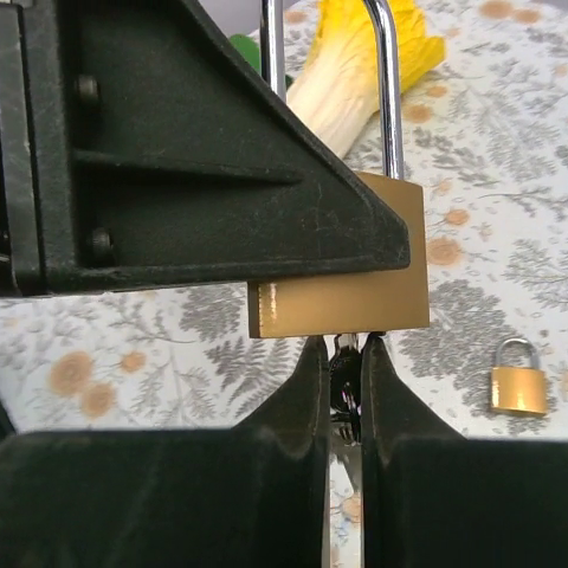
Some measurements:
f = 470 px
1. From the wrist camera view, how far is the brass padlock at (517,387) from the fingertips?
Approx. 8.3 inches
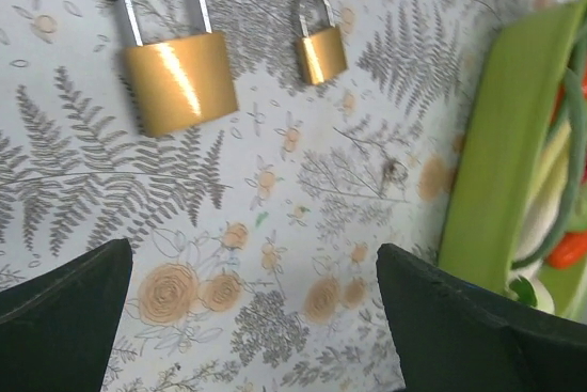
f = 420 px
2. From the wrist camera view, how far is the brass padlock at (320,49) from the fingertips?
Approx. 7.0 inches
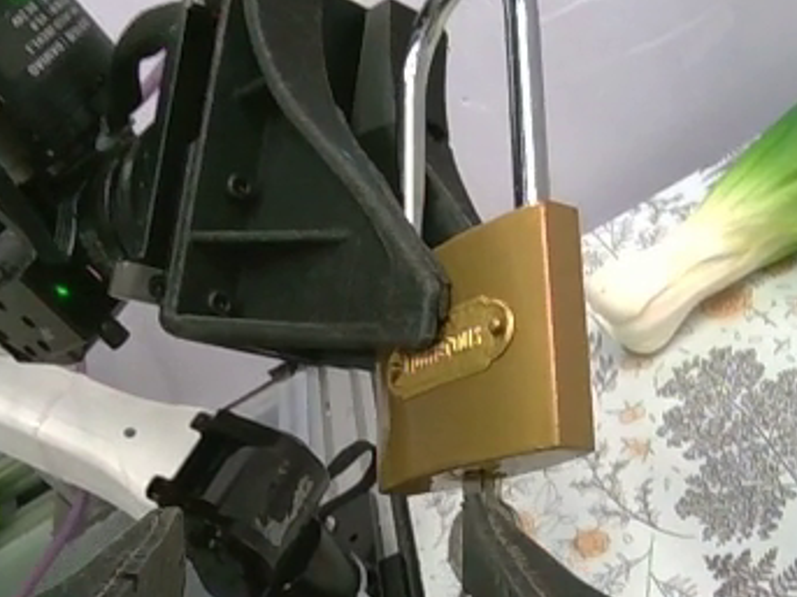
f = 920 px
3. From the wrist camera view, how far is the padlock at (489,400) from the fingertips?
Approx. 1.5 inches
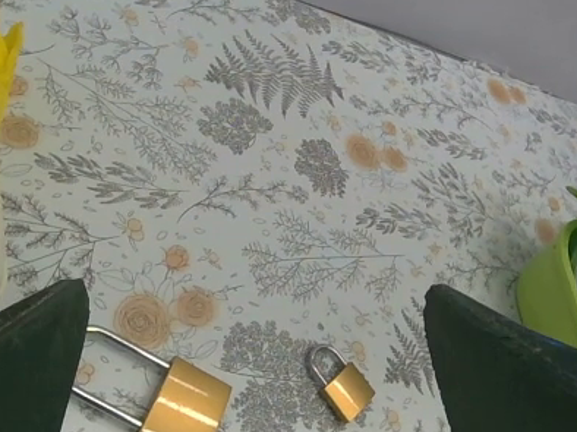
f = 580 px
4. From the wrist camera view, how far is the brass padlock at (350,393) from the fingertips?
Approx. 12.0 inches
